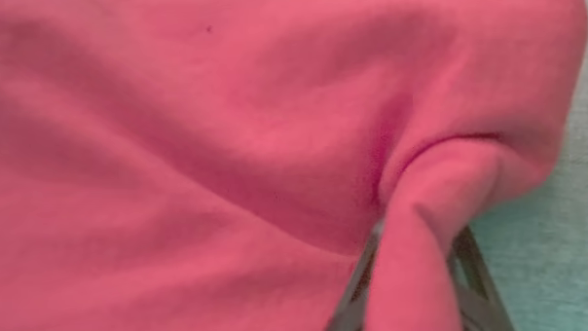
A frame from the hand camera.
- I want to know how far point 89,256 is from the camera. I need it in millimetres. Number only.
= 113
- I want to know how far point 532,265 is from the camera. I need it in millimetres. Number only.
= 93
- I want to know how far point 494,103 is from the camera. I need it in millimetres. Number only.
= 85
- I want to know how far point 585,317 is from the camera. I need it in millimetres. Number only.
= 84
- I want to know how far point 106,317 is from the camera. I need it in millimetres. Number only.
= 103
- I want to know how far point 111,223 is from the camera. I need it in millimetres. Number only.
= 115
